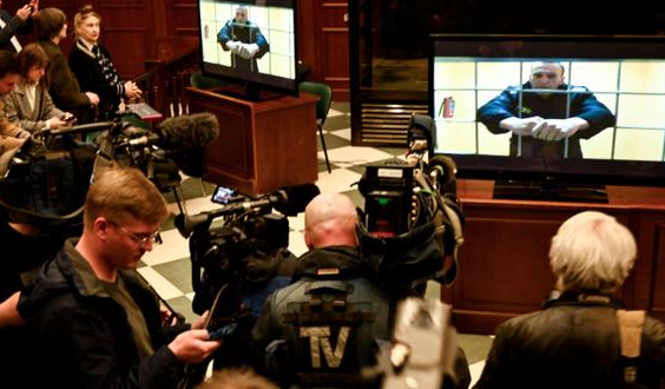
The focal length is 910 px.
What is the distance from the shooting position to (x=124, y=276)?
254cm

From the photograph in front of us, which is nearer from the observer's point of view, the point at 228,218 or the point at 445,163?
the point at 228,218

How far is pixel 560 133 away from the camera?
15.1 ft

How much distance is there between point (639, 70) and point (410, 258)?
2442 mm

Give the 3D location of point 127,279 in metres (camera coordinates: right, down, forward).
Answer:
(-0.57, 0.24, 2.54)

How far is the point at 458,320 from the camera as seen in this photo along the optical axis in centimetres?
483

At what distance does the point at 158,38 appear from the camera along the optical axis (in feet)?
29.7

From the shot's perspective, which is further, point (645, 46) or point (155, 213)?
point (645, 46)

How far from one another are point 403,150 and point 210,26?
2.10 metres

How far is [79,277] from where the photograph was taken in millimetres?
2260

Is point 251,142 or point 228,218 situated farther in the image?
point 251,142

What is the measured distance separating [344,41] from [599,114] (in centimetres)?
536

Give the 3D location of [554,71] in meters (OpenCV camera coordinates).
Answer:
(1.10, -0.61, 4.54)

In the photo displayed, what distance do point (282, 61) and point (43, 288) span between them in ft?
15.1

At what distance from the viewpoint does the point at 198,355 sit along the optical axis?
2.31m

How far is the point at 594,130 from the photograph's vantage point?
4590 mm

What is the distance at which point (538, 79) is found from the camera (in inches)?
180

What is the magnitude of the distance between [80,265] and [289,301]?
0.59m

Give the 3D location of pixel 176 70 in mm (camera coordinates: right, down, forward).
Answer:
(-1343, -1069, 7852)

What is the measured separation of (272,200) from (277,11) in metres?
4.01

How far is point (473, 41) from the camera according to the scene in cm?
463

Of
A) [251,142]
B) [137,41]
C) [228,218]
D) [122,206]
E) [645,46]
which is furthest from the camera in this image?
[137,41]

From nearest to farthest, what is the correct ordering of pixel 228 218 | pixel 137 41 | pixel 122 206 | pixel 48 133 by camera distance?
pixel 122 206 → pixel 228 218 → pixel 48 133 → pixel 137 41
